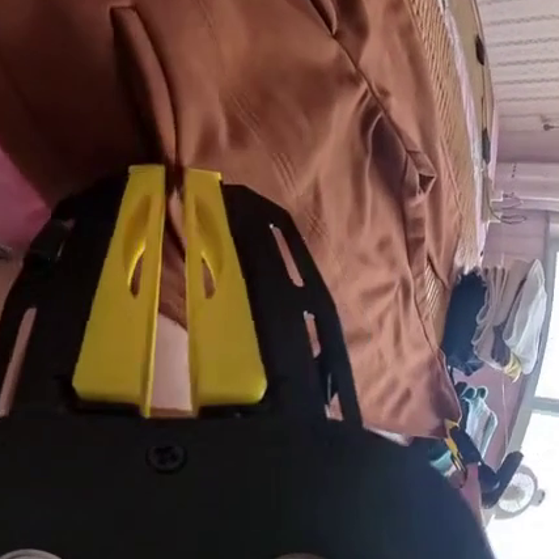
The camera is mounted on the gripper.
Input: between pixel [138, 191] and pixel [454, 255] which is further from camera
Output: Pixel [454, 255].
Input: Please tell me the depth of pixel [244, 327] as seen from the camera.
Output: 7.9 cm.
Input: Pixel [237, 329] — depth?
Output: 7.9 cm.
